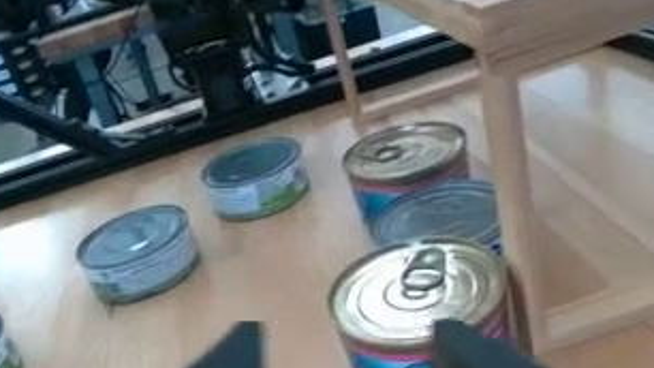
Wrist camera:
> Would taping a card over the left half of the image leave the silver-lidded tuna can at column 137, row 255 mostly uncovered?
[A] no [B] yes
A
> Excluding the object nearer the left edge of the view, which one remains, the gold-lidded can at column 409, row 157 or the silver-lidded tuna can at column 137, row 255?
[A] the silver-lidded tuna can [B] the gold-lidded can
B
